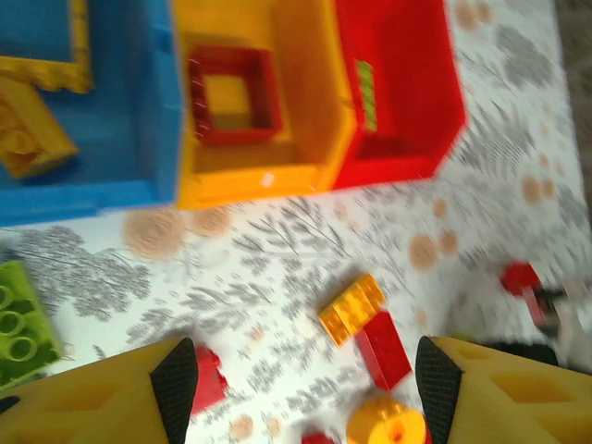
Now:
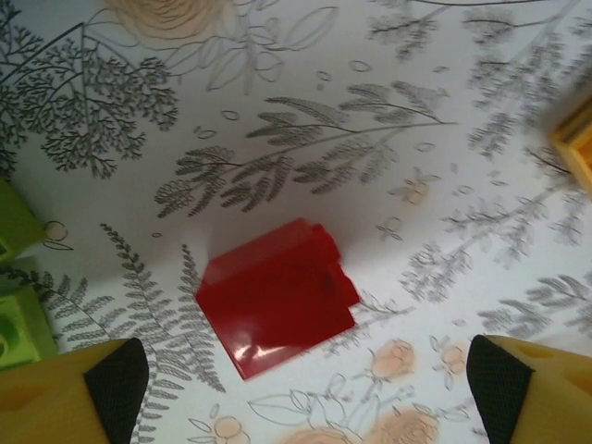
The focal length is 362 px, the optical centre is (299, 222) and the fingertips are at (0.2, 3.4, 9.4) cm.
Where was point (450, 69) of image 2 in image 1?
[274, 279]
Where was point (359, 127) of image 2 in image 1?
[232, 302]
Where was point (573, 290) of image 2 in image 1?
[330, 385]
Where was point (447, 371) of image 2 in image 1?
[269, 434]
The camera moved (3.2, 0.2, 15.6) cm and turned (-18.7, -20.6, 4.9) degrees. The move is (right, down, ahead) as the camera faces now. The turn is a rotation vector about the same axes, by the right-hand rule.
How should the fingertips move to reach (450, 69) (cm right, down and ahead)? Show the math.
Match in image 1: (274, 279)
Lens distortion: small
Without the rotation = (274, 279) rotated by (18.7, 20.6, -4.9) degrees = (408, 155)
Shift in y = 155 − 69 = 86 px
Pixels from centre = 155 − 222 = -67 px
Depth = (focal length × move down − pixels from centre × move ahead) / shift = (362 × 0.2 − (-67) × 15.6) / 86 = (72.4 − (-1045.2)) / 86 = 1117.6 / 86 = 13.0 cm
Right of the camera = (x − centre x) × depth / focal length = (450 − 299) × 13.0 / 362 = 5.4 cm
Down from the camera = (y − centre y) × depth / focal length = (69 − 222) × 13.0 / 362 = -5.5 cm
Offset = (right, down, depth) − fingertips = (5.4, -5.5, 13.0) − (0.2, 3.4, 9.4) = (5.2, -8.9, 3.6) cm
Would closing now pinch that exact spot? no
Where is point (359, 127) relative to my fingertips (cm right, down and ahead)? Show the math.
Match in image 1: (232, 302)
Lens distortion: small
Without the rotation = (232, 302) rotated by (18.7, 20.6, -4.9) degrees = (367, 181)
Shift in y = 181 − 127 = 54 px
Pixels from centre = 181 − 222 = -41 px
Depth = (focal length × move down − pixels from centre × move ahead) / shift = (362 × 0.2 − (-41) × 15.6) / 54 = (72.4 − (-639.6)) / 54 = 712 / 54 = 13.2 cm
Right of the camera = (x − centre x) × depth / focal length = (359 − 299) × 13.2 / 362 = 2.2 cm
Down from the camera = (y − centre y) × depth / focal length = (127 − 222) × 13.2 / 362 = -3.5 cm
Offset = (right, down, depth) − fingertips = (2.2, -3.5, 13.2) − (0.2, 3.4, 9.4) = (2.0, -6.9, 3.8) cm
Would closing now pinch that exact spot? no
